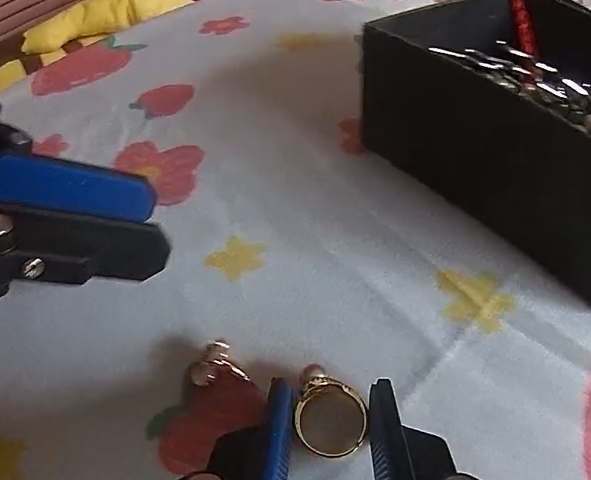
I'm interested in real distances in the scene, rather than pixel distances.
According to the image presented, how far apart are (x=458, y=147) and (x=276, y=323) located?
0.289 feet

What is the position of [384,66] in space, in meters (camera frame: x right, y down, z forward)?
(0.032, -0.066, 0.170)

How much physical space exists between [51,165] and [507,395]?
15.0 centimetres

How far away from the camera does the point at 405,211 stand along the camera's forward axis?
0.585 ft

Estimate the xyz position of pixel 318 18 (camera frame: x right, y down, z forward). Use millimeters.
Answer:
(14, -160, 319)

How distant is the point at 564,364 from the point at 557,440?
26mm

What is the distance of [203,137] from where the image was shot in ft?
0.72

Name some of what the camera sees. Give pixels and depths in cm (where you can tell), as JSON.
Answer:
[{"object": "gold ring", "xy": [330, 415]}, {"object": "bedsheet", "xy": [528, 422], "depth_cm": 11.8}, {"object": "black box", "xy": [505, 174], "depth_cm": 15.0}]

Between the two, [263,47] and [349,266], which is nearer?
[349,266]

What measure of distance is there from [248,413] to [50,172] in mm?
91

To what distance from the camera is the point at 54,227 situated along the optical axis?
108 millimetres

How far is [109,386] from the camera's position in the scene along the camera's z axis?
0.14 metres

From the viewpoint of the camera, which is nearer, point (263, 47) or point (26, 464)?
point (26, 464)

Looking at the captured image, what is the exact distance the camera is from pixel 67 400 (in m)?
0.13

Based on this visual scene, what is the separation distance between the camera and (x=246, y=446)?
0.09m

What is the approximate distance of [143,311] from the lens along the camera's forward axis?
0.15 m

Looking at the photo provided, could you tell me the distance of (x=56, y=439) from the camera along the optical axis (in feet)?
0.40

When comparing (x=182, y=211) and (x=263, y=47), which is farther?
(x=263, y=47)
